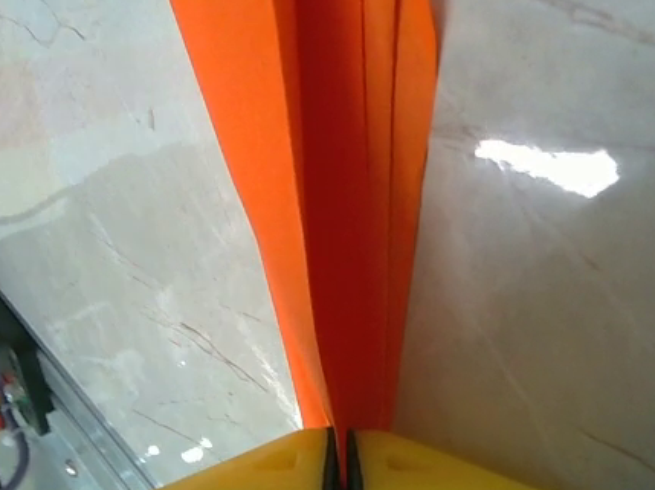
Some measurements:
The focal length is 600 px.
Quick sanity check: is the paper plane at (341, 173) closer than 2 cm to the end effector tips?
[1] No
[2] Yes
[1] No
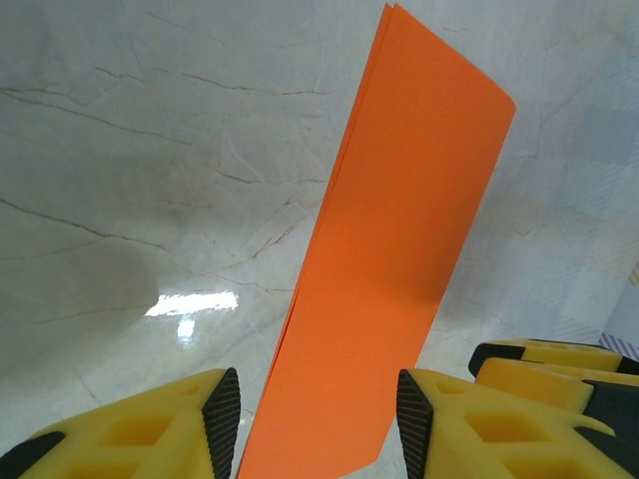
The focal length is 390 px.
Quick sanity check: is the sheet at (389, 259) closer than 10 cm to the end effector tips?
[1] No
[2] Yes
[2] Yes
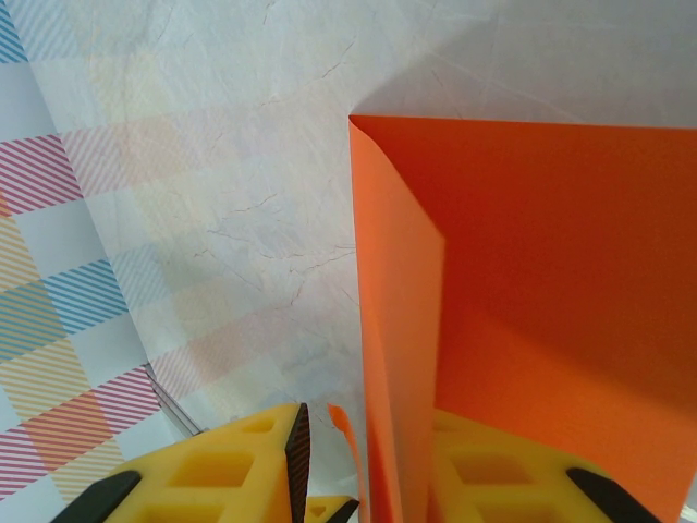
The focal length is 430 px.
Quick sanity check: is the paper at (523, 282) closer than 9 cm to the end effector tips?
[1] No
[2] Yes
[2] Yes
